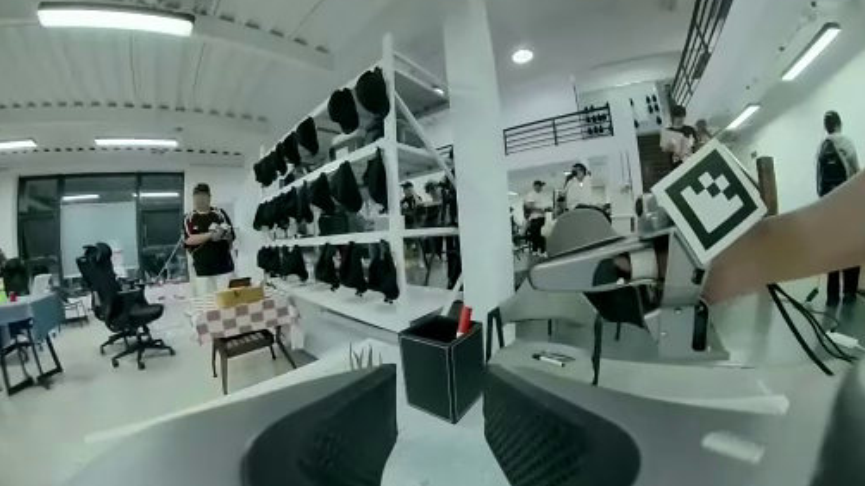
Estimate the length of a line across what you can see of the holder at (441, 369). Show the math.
Actual size: about 15.2 cm
Edges: (440, 313), (446, 420)
Size in the image = sqrt((446 - 440)^2 + (420 - 313)^2) = 107 px
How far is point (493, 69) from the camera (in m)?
1.408
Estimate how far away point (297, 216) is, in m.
1.669
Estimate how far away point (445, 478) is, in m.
0.221
